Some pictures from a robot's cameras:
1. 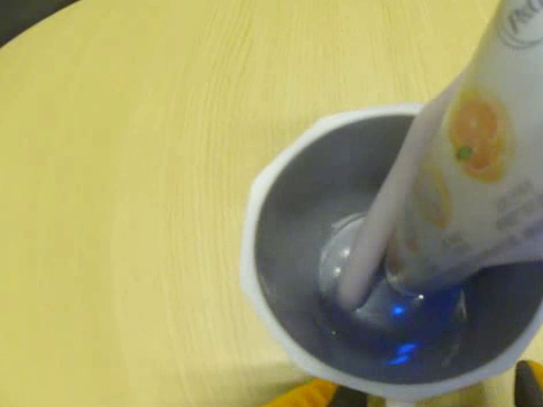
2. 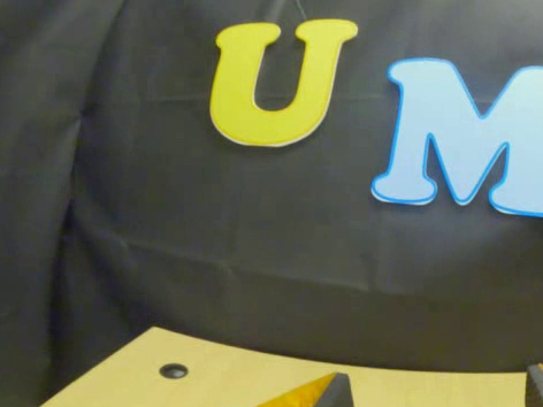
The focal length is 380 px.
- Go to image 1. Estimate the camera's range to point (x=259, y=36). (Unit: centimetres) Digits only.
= 29.0
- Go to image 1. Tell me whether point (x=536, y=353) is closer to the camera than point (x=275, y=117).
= Yes.
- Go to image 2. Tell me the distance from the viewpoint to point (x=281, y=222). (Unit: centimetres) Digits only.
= 64.7
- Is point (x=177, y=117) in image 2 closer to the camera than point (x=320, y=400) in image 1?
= No.
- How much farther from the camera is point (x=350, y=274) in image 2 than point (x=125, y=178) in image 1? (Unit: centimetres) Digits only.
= 33.8
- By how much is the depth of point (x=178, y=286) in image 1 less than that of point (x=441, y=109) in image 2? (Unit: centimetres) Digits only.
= 29.7
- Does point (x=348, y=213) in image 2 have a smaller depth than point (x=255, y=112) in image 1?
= No.
